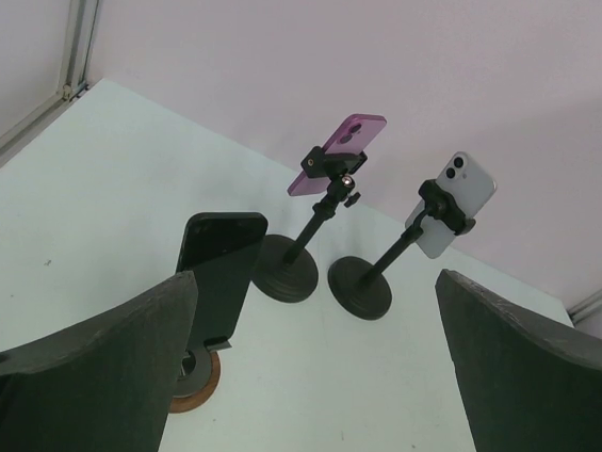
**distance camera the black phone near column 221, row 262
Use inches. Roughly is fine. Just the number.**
14

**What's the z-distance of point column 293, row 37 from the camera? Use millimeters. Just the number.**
641

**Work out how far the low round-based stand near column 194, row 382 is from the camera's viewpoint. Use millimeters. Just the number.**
435

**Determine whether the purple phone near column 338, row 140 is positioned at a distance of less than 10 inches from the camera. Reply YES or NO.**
NO

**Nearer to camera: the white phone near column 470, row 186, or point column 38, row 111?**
white phone near column 470, row 186

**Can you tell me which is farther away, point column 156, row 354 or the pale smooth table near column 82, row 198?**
pale smooth table near column 82, row 198

